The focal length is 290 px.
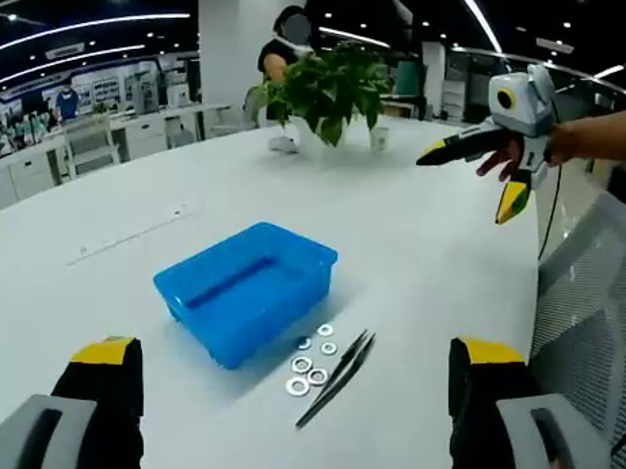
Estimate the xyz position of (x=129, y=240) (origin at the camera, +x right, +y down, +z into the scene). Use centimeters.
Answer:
(-31.1, 1.5, 41.6)

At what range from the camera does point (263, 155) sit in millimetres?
860

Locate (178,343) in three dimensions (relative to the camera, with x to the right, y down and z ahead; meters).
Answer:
(-0.135, 0.114, 0.254)

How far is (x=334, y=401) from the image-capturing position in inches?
8.29

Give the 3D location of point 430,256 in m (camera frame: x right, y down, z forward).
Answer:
(0.170, 0.034, 0.391)

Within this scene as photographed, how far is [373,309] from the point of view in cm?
30.7

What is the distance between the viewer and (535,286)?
315 mm

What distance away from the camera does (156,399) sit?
19.5cm

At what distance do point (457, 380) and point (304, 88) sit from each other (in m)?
0.710

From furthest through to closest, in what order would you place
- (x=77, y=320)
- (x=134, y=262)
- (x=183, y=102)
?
1. (x=183, y=102)
2. (x=134, y=262)
3. (x=77, y=320)

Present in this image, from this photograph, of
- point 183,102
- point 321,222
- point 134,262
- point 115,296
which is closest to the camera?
point 115,296

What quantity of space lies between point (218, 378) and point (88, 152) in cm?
251.4

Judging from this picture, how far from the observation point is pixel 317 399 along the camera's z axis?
21.3cm

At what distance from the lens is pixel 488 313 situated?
286mm

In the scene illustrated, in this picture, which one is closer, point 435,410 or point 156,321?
point 435,410

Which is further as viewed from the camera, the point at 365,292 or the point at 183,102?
the point at 183,102

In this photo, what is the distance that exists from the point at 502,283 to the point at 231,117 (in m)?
3.456

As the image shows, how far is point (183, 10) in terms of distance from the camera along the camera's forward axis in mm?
3274

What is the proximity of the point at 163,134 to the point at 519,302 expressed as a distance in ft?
9.593

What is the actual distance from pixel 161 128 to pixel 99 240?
2.476 metres

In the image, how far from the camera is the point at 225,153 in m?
0.890

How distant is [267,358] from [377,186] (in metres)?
0.476

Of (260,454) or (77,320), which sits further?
(77,320)
